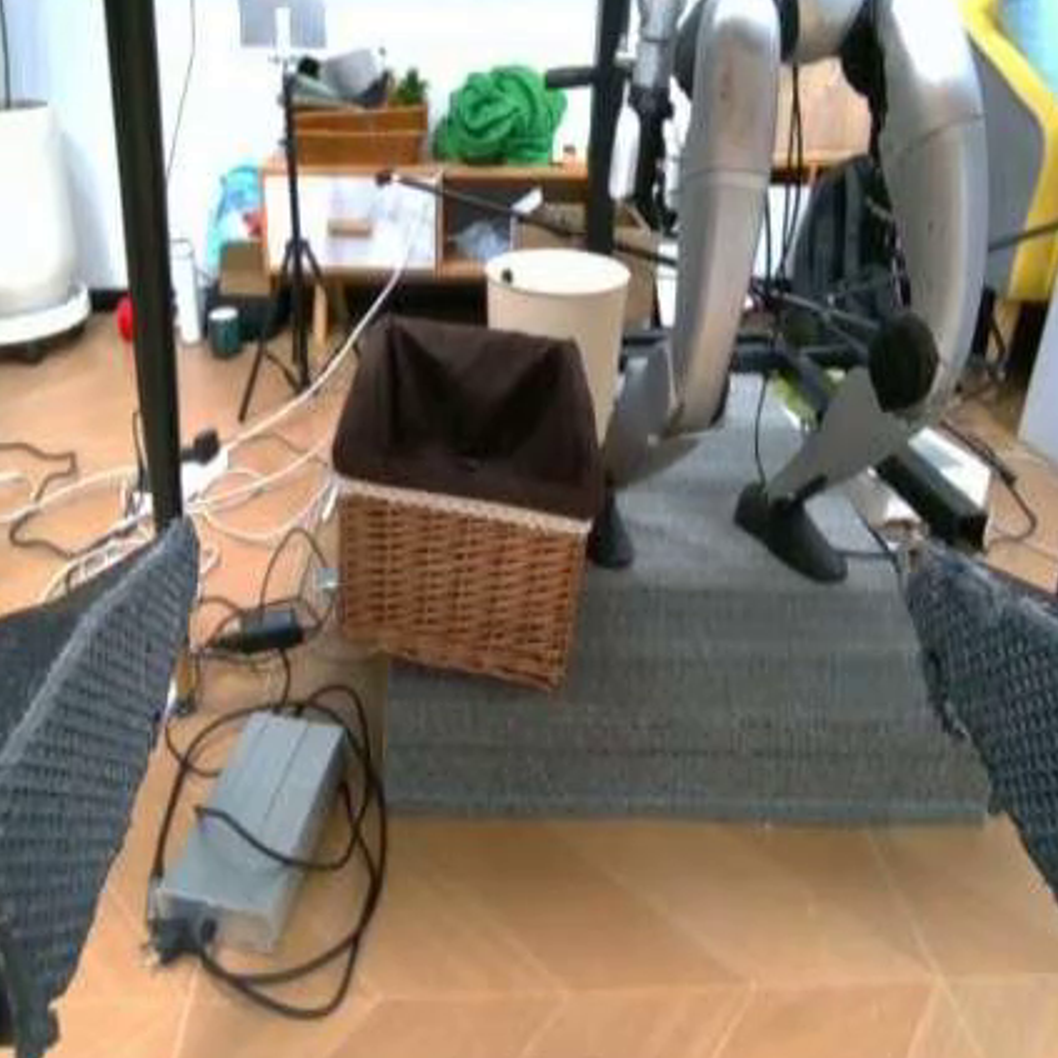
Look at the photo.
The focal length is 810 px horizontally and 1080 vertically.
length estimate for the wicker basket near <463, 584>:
11.3 inches
